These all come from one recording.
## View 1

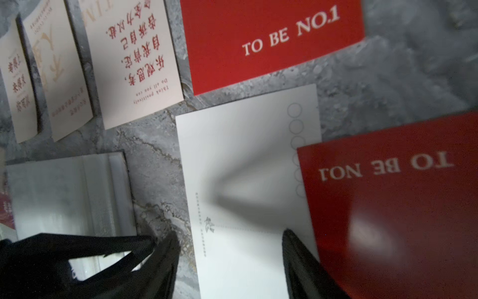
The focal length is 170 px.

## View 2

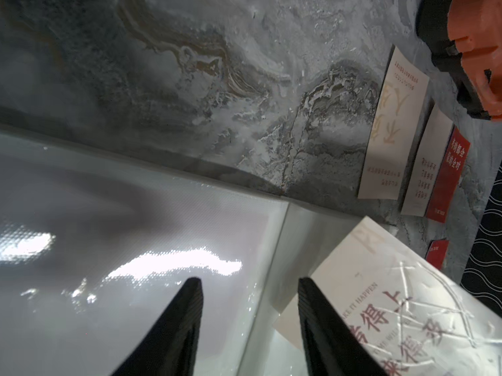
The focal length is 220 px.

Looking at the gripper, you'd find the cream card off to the right in this shot.
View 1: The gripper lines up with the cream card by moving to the left.
